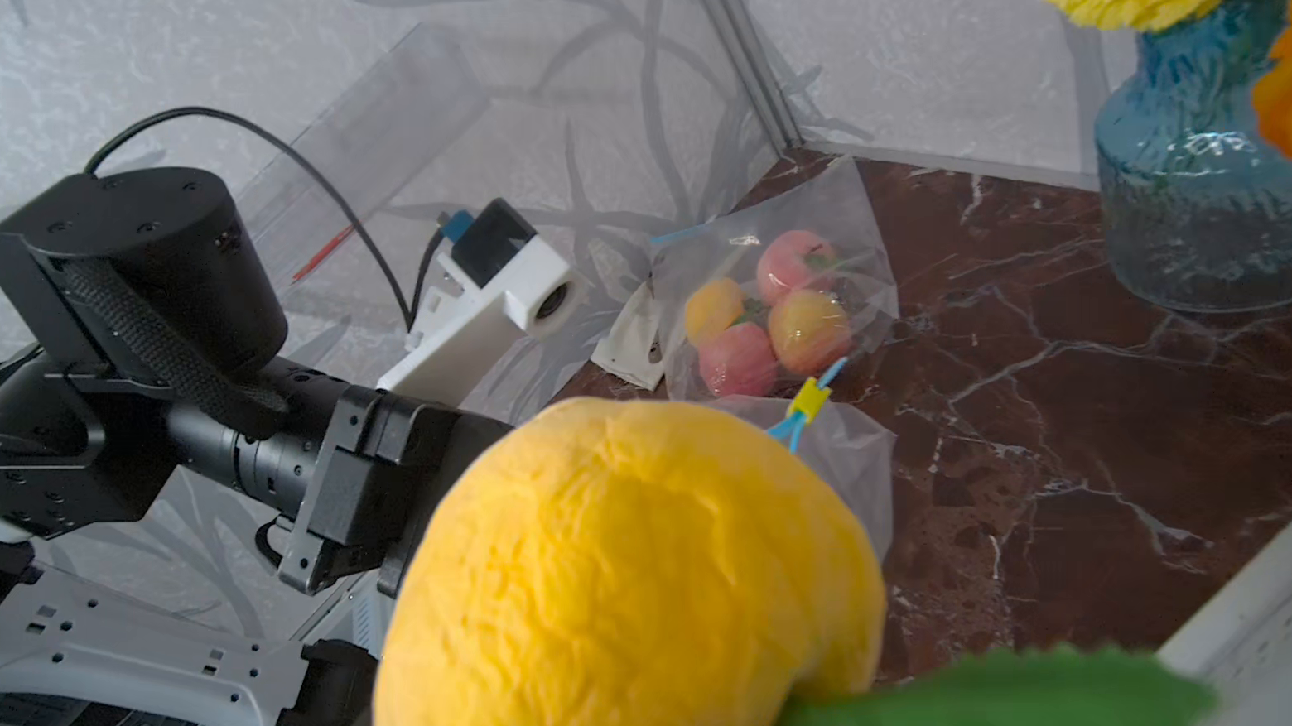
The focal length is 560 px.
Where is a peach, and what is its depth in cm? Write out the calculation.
Position in the image: (810, 329)
Edge pixels: (784, 298), (831, 363)
Size in the image = √((831 − 784)² + (363 − 298)²) = 80 px
Real size ≈ 6.7 cm
Distance from the camera = focal length × real size / size in the image = 560 × 6.7 / 80 = 46.9 cm
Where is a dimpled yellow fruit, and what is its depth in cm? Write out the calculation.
Position in the image: (716, 305)
Edge pixels: (685, 327), (741, 289)
Size in the image = √((741 − 685)² + (327 − 289)²) = 68 px
Real size ≈ 6.7 cm
Distance from the camera = focal length × real size / size in the image = 560 × 6.7 / 68 = 55.2 cm
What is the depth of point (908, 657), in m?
0.351
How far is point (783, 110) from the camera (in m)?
0.767
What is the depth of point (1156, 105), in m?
0.319
